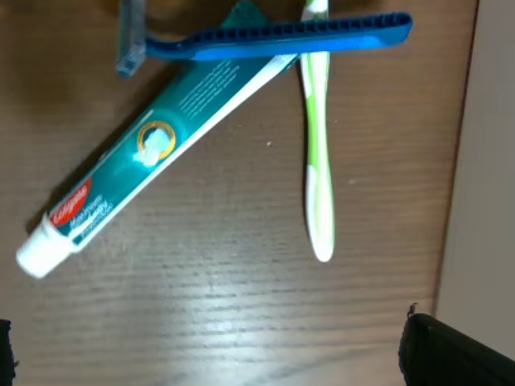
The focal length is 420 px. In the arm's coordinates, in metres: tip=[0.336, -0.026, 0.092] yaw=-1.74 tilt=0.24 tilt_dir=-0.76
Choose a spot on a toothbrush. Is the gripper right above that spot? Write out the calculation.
Toothbrush: at (318, 203)
Where the gripper would land: (167, 206)
Error right in the picture ≈ 0.072 m
Error up in the picture ≈ 0.001 m
Picture right, in the arm's axes = (cos(yaw), sin(yaw)) = (cos(-1.74), sin(-1.74)) = (-0.168, -0.986)
Picture up, in the arm's axes = (-sin(yaw), cos(yaw)) = (0.986, -0.168)
Move = error right · picture right + error up · picture up = 0.072 · (-0.168, -0.986) + 0.001 · (0.986, -0.168) = (-0.011, -0.071) m
Goal = tip + move = (0.336, -0.026) + (-0.011, -0.071) = (0.325, -0.097) m
Length of the move = √((-0.011)² + (-0.071)²) = 0.072 m
Lined up (within 0.02 m)? 0.072 ≥ 0.02, so no
